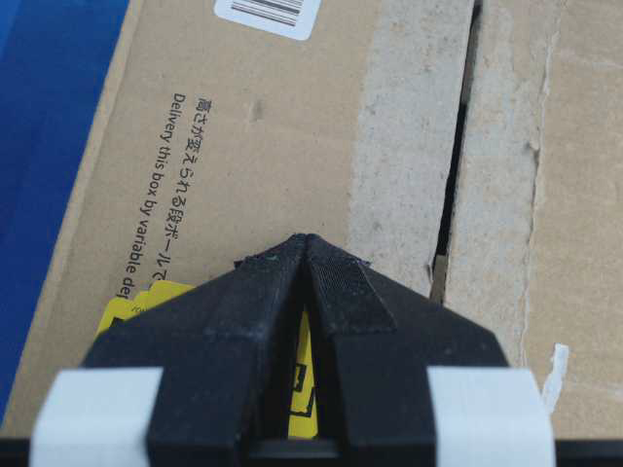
Question: Does the gap between the lens and the point at (463, 202) exceed 40 centimeters? (yes/no)
Answer: no

Question: Depth reading at the point at (259, 205)?
Answer: 17.6 centimeters

Question: Measure the straight-line distance from the point at (145, 285) to the point at (307, 410).
Answer: 5.6 centimeters

Question: please estimate depth for the point at (192, 56)
Answer: 18.3 centimeters

Question: Next, the distance between the point at (151, 288) and the point at (259, 205).
Answer: 3.8 centimeters

Question: If you measured straight from the point at (164, 241) to the point at (192, 56) with a ruler, what would you get?
Answer: 5.6 centimeters

Question: What is the depth value of the point at (164, 241)?
Answer: 17.2 centimeters

